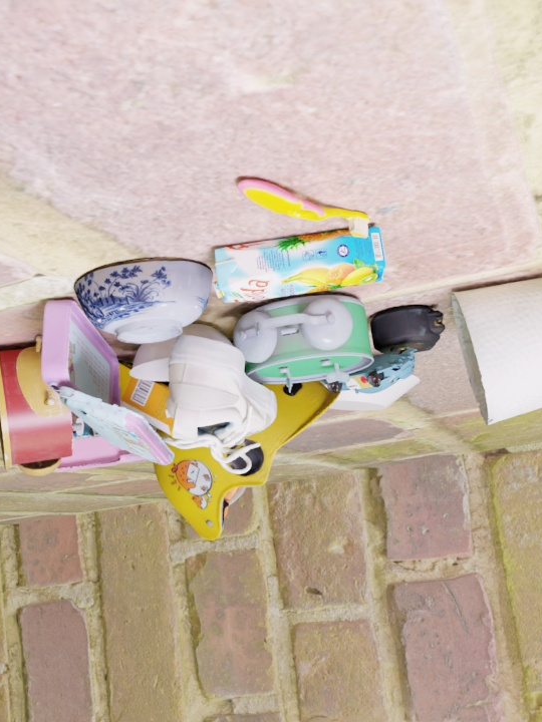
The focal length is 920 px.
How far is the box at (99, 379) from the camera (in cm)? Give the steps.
Endpoints: (66, 298), (99, 467)
Real size ~ 15.5 cm
Size in the image = sqrt((99 - 66)**2 + (467 - 298)**2) = 172 px
Distance from the camera = focal length * real size / size in the image = 920 * 15.5 / 172 = 82.9 cm
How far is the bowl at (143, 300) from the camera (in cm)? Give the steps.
Endpoints: (75, 297), (212, 285)
Real size ~ 11.0 cm
Size in the image = sqrt((212 - 75)**2 + (297 - 285)**2) = 138 px
Distance from the camera = focal length * real size / size in the image = 920 * 11.0 / 138 = 73.3 cm
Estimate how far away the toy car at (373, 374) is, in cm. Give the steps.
Endpoints: (333, 391), (415, 350)
Real size ~ 9.3 cm
Size in the image = sqrt((415 - 333)**2 + (391 - 350)**2) = 92 px
Distance from the camera = focal length * real size / size in the image = 920 * 9.3 / 92 = 93.0 cm
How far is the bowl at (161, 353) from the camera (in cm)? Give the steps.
Endpoints: (132, 376), (214, 327)
Real size ~ 9.3 cm
Size in the image = sqrt((214 - 132)**2 + (376 - 327)**2) = 96 px
Distance from the camera = focal length * real size / size in the image = 920 * 9.3 / 96 = 89.1 cm
